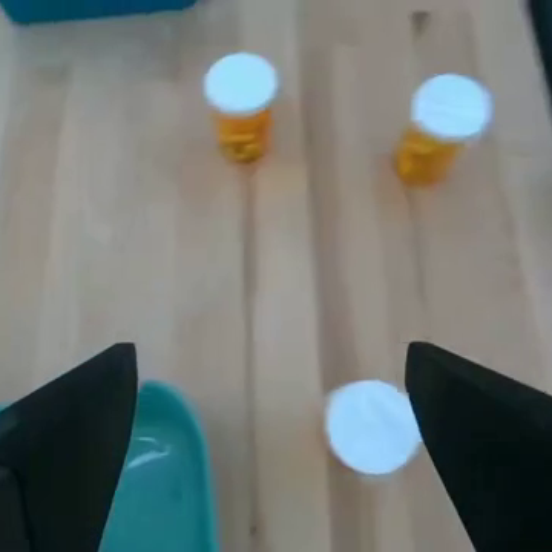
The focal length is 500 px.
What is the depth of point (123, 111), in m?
0.39
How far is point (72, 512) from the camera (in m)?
0.07
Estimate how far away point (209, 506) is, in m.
0.23
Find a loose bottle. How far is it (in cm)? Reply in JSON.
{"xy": [371, 427], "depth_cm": 23.9}
